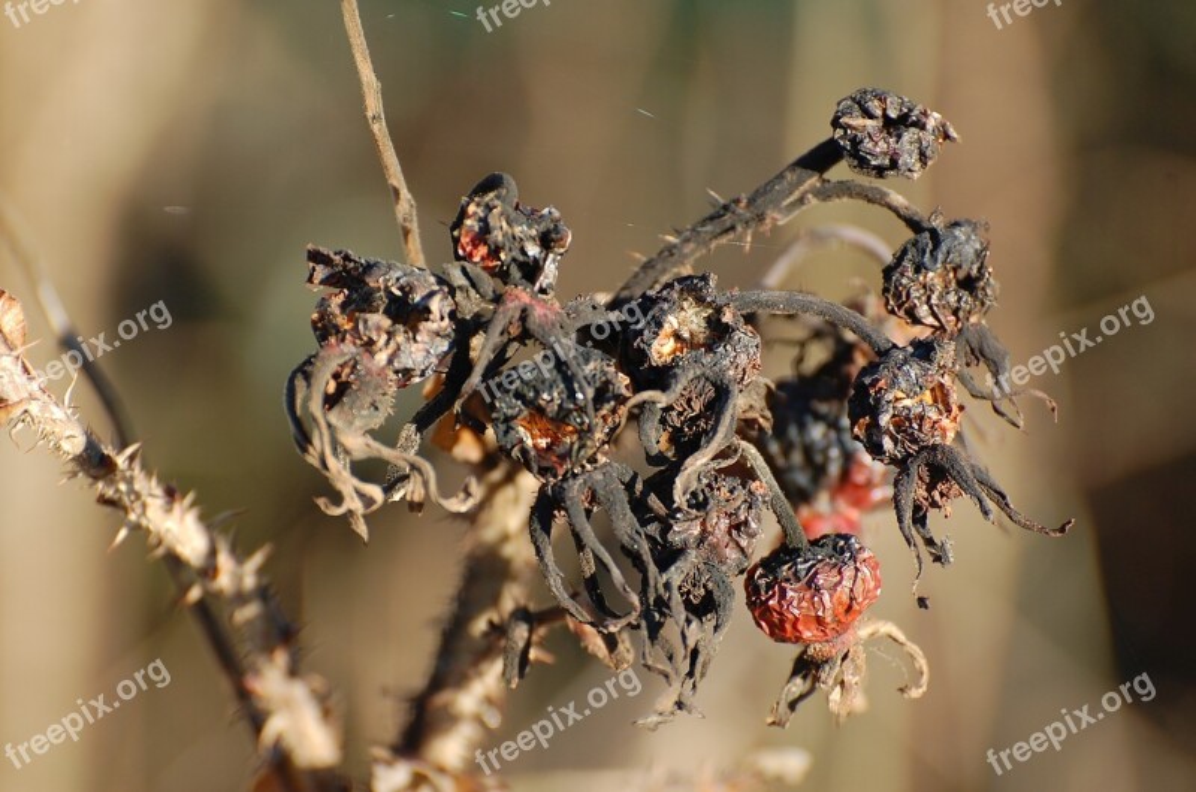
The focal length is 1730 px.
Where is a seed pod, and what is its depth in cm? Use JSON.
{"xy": [381, 314], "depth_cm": 19.4}
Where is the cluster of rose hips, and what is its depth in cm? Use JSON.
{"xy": [677, 413], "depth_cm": 20.1}
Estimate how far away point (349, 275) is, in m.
0.197
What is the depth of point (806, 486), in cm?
24.7
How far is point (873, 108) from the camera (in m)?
0.215
